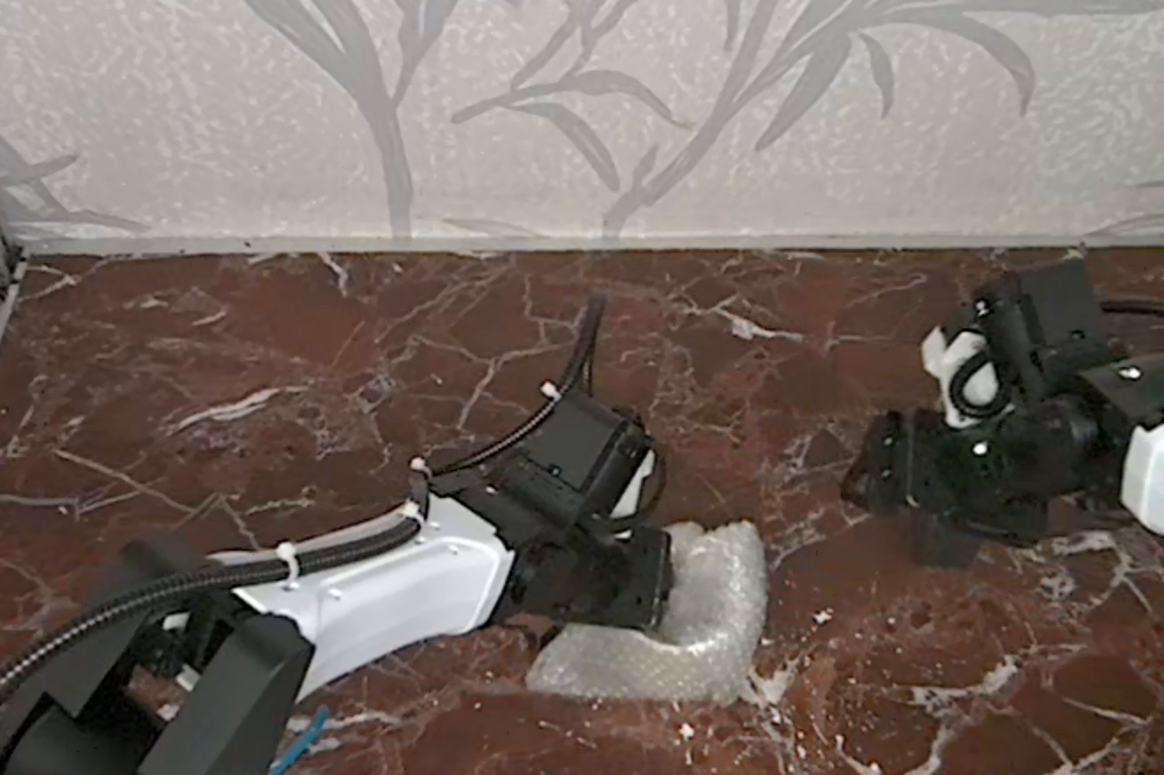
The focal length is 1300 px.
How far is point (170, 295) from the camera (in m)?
1.198
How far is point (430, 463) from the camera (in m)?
0.756
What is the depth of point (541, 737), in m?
0.929
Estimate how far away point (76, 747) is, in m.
0.515
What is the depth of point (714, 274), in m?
1.218
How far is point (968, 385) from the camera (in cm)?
81.2
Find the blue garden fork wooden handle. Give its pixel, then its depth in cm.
(315, 719), 92.3 cm
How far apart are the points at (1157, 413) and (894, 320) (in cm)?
56.0
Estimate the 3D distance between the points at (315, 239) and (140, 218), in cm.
16.6
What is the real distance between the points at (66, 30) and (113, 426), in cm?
33.3
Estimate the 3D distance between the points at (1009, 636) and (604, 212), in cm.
53.1
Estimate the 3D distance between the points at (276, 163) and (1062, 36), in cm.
70.2
